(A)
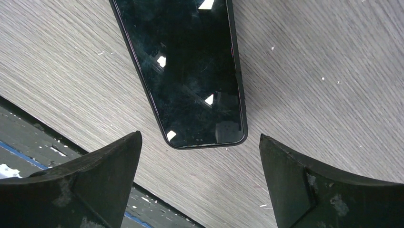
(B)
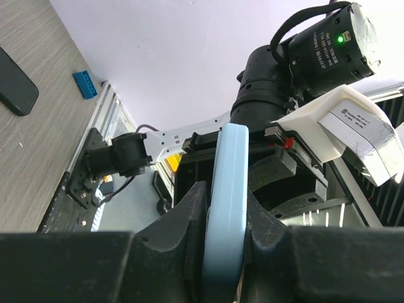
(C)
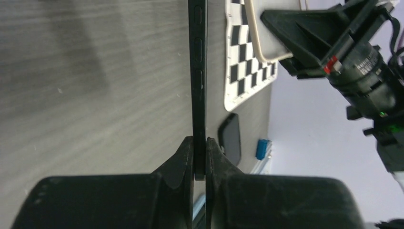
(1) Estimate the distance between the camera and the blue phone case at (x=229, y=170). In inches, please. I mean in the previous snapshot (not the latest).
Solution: The camera is 4.0 inches from the blue phone case at (x=229, y=170).
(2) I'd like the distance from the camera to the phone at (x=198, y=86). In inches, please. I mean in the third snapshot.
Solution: I'd say 4.3 inches.
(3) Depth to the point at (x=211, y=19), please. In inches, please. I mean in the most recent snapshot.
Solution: It's about 12.8 inches away.
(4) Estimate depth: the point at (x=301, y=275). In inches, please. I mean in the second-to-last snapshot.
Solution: I'd say 1.2 inches.
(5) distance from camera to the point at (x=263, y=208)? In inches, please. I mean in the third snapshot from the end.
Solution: Roughly 9.7 inches from the viewpoint.
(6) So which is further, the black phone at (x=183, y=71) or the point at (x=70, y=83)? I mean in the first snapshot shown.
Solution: Looks like the point at (x=70, y=83).
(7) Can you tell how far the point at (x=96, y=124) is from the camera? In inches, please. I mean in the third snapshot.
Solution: The point at (x=96, y=124) sits about 8.2 inches away.
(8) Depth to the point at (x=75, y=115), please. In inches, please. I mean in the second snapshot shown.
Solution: It's roughly 24.7 inches from the lens.
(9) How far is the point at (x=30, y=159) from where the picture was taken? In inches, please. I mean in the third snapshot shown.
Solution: Around 6.6 inches.
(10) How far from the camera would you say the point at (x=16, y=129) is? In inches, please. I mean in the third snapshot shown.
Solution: It's 6.1 inches away.
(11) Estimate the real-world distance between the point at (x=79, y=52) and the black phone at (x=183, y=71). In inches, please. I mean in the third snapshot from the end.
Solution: That's roughly 3.5 inches.
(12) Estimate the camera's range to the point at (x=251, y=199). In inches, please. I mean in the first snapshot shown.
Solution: It's roughly 9.5 inches from the lens.
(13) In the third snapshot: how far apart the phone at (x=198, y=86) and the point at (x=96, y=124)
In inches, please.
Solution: ~5.8 inches
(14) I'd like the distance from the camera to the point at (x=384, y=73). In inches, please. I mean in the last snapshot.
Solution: 9.2 inches, roughly.
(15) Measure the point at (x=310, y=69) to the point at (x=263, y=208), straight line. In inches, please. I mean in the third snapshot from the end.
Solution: I'd say 7.0 inches.
